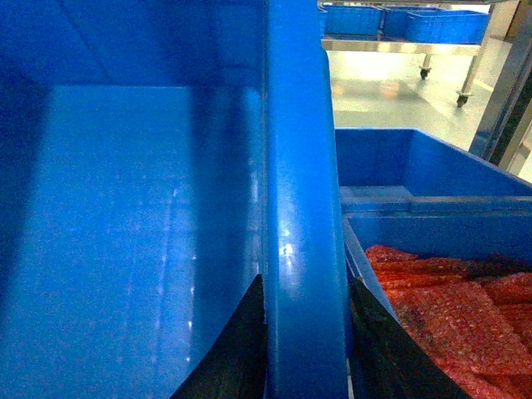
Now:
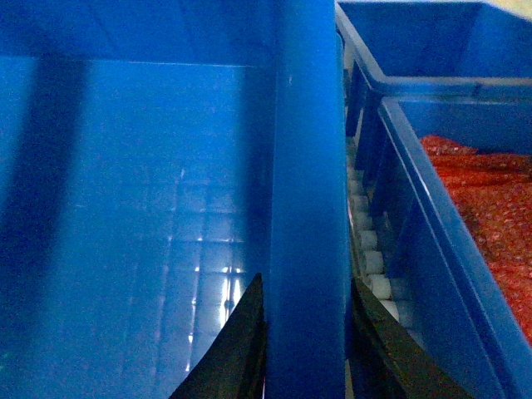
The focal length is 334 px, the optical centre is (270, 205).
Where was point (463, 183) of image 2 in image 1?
[408, 285]
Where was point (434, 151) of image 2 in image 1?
[382, 258]
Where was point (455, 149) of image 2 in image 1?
[399, 255]
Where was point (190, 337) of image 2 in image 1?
out of view
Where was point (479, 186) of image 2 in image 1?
[421, 287]
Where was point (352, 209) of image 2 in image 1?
hidden
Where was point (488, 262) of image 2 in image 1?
[434, 358]
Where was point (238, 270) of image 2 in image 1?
hidden
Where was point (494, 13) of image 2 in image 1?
[423, 139]
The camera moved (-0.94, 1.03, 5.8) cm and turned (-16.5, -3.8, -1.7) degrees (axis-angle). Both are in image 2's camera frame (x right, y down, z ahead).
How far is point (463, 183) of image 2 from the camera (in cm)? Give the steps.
In image 1: (408, 285)
Lens distortion: small
Corrected for the turn = (408, 285) rotated by (16.5, 3.8, 1.7) degrees = (429, 193)
Shift in x = 429 - 463 = -34 px
Pixels from centre = 429 - 270 = 159 px
Depth = (focal length × move right - pixels from centre × move ahead) / shift = (334 × (-0.94) - 159 × 5.8) / (-34) = (-313.96 - 922.2) / (-34) = -1236.16 / (-34) = 36.4 cm
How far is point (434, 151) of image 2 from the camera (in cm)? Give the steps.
In image 1: (382, 258)
Lens distortion: small
Corrected for the turn = (382, 258) rotated by (16.5, 3.8, 1.7) degrees = (406, 165)
Shift in x = 406 - 434 = -28 px
Pixels from centre = 406 - 270 = 136 px
Depth = (focal length × move right - pixels from centre × move ahead) / shift = (334 × (-0.94) - 136 × 5.8) / (-28) = (-313.96 - 788.8) / (-28) = -1102.76 / (-28) = 39.4 cm
